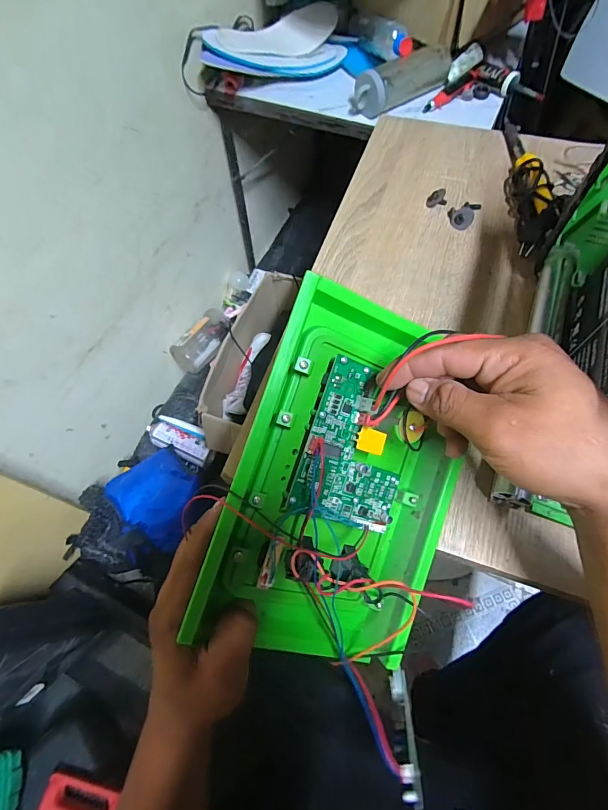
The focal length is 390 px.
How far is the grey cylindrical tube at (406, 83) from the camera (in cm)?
77.9
